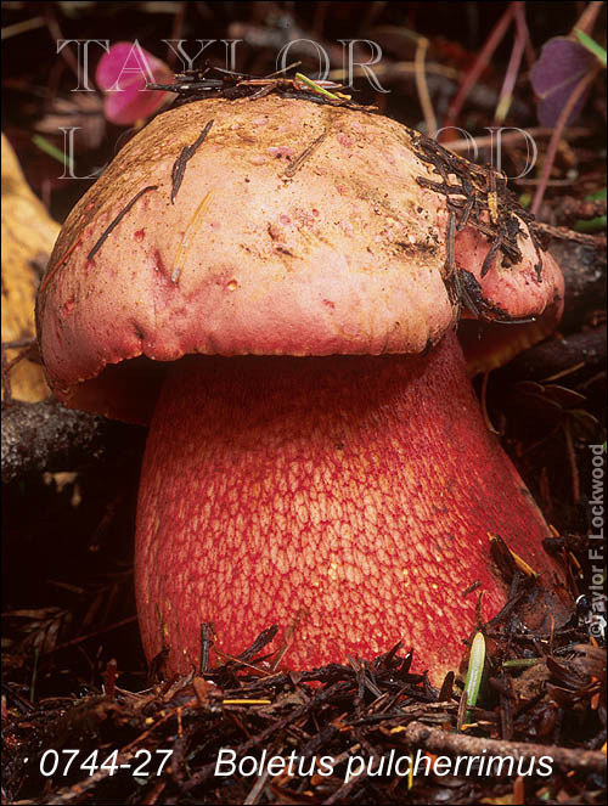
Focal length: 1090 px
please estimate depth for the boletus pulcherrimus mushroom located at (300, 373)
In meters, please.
0.283 m.
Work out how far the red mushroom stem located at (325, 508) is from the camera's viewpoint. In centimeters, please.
27.8 cm.
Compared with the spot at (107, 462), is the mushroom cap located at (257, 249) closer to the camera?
Yes.
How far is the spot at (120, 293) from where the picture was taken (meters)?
0.257 m.
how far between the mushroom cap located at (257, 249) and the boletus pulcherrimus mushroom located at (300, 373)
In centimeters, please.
4.4 cm.
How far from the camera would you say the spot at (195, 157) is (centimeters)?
26.6 cm.
